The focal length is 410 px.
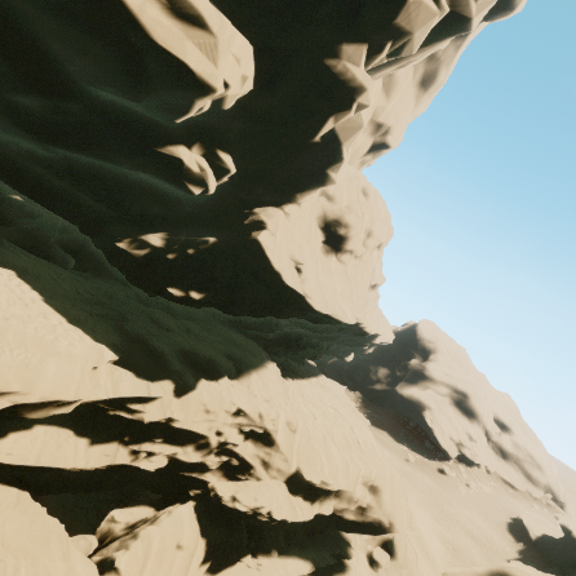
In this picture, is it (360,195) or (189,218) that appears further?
(360,195)

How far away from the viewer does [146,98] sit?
14.0 metres

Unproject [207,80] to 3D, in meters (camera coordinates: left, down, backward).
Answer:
(2.10, -5.60, -12.34)

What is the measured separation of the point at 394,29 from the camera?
654 inches

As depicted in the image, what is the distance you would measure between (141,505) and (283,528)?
7.95m

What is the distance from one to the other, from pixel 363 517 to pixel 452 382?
5487 cm

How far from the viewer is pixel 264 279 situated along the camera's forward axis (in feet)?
62.3

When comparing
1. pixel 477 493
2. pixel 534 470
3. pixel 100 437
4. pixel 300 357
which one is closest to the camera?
pixel 100 437

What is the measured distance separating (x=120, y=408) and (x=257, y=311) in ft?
21.6

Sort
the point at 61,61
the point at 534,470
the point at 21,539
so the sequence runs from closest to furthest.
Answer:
the point at 21,539 → the point at 61,61 → the point at 534,470

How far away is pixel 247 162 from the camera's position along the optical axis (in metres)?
19.9

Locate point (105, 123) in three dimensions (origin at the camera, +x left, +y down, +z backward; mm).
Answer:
(5929, -5345, -15206)

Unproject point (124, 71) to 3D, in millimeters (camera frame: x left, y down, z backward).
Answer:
(4343, -5810, -12593)

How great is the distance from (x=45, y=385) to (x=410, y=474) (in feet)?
156

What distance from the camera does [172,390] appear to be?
656 inches

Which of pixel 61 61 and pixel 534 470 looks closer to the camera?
pixel 61 61

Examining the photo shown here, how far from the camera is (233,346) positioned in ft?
77.9

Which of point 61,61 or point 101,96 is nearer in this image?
point 61,61

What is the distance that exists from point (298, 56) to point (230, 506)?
1789 centimetres

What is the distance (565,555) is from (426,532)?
16185 millimetres

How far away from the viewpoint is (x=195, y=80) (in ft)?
40.4

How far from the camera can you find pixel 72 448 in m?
13.9

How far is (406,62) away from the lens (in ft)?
72.5
